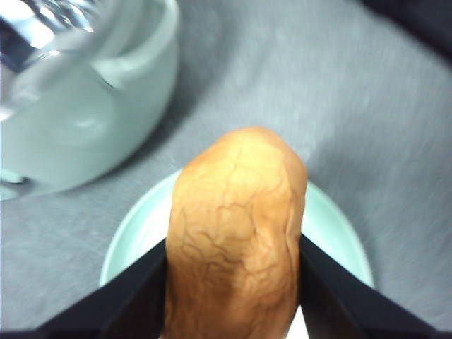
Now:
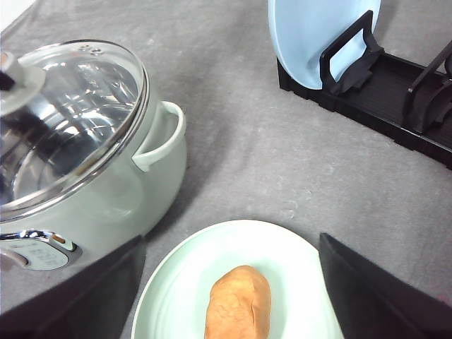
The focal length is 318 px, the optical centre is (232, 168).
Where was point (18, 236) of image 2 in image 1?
out of view
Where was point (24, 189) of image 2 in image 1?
out of view
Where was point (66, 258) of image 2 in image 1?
[12, 192]
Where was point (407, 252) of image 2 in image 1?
[444, 217]
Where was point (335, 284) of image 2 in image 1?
on the gripper
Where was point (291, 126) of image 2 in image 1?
[321, 30]
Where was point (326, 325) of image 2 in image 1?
hidden
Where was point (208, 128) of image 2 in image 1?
[208, 21]
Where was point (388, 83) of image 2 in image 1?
out of view
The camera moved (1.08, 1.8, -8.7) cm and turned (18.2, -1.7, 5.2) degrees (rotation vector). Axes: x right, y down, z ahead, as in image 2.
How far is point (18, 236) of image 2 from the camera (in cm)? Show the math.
Match in image 1: out of view, so can't triangulate
Depth ~ 27.5 cm
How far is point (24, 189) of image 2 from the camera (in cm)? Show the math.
Match in image 1: out of view, so can't triangulate
Depth ~ 40.0 cm
